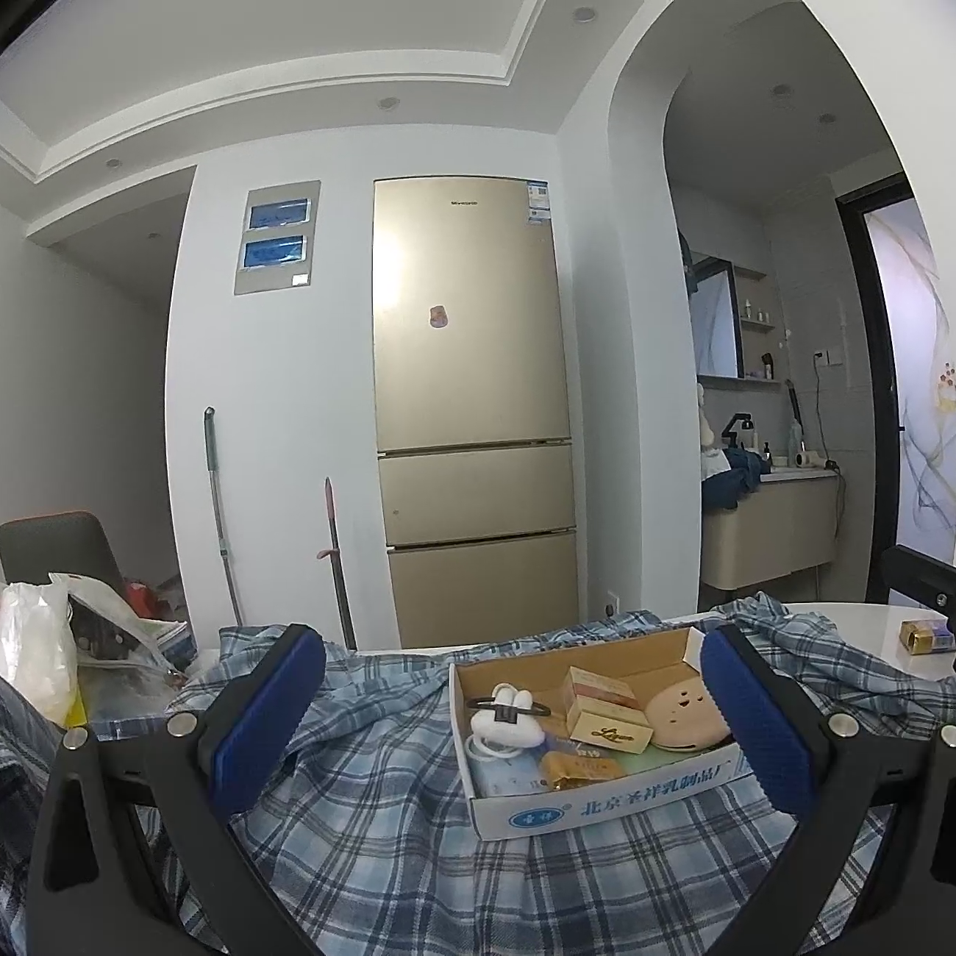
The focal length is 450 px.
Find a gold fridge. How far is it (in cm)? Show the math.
Pixel: (471, 471)
Edges: (376, 415), (567, 402)
Apparent size = √((567 − 376)² + (415 − 402)²) = 191 px
True size ≈ 51.1 cm
Distance from the camera = focal length × true size ÷ apparent size = 450 × 51.1 ÷ 191 = 120.4 cm
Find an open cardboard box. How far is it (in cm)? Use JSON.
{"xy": [591, 802], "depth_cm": 21.4}
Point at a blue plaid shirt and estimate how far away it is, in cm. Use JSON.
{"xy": [382, 832], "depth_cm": 21.3}
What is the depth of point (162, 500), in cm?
269.1
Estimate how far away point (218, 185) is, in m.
1.293
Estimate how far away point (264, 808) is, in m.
0.213
